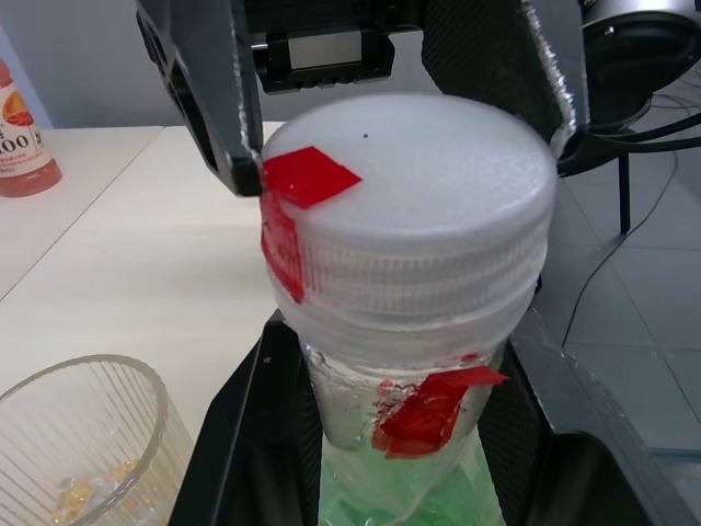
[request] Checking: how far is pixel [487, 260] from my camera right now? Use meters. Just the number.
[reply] 0.050
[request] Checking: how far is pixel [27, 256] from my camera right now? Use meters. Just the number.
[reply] 0.379
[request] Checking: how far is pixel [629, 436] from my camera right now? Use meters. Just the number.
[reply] 0.056
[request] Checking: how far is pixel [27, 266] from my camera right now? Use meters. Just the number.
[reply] 0.367
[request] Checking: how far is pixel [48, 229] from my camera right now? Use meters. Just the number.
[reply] 0.414
